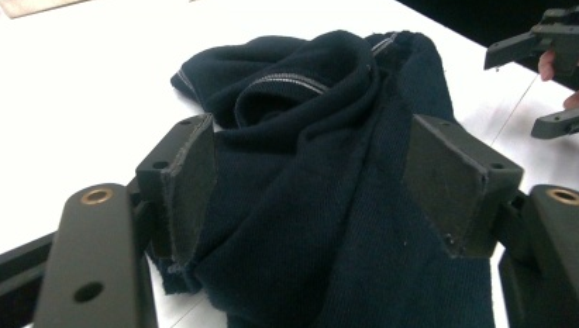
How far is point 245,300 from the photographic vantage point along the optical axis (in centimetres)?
15.4

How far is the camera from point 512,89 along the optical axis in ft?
1.309

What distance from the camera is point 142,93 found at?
0.290m

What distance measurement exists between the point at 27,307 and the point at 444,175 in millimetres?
109

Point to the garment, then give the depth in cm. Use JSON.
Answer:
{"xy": [324, 207], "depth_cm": 17.1}

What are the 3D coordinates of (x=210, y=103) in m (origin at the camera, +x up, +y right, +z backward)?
(0.053, -0.069, -0.268)

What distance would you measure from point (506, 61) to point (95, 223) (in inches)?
14.12

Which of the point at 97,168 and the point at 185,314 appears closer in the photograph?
the point at 185,314

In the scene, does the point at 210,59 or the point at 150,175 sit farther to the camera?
the point at 210,59

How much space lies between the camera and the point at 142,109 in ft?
0.915

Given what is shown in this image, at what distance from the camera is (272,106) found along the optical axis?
25.0 centimetres

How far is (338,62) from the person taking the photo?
0.245 metres

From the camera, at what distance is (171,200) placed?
7.9cm

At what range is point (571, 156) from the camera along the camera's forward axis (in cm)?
33.6

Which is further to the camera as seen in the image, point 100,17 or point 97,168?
point 100,17

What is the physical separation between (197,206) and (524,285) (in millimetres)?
88

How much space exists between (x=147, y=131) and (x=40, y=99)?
0.326 feet

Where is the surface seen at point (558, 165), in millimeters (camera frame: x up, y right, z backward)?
(-2, 291, -325)
